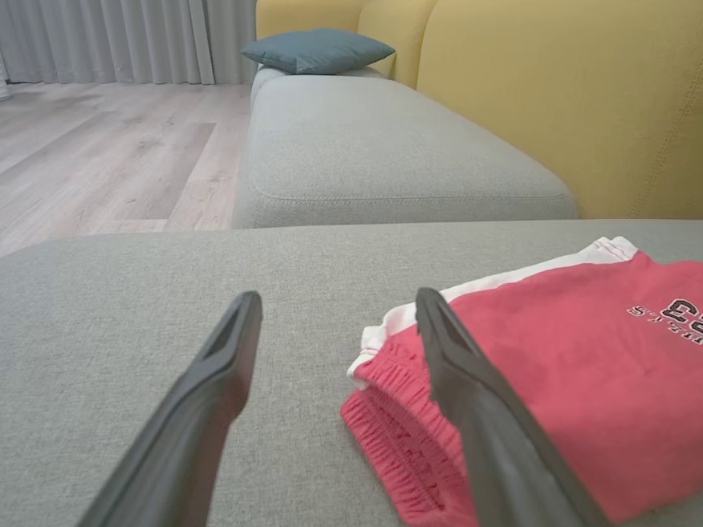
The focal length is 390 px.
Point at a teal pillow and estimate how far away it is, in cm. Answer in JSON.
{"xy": [323, 51], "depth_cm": 150.2}
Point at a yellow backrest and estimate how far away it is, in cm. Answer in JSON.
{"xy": [655, 71], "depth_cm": 53.8}
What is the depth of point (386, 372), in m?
0.173
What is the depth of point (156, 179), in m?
1.473
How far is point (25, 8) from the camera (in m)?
2.894
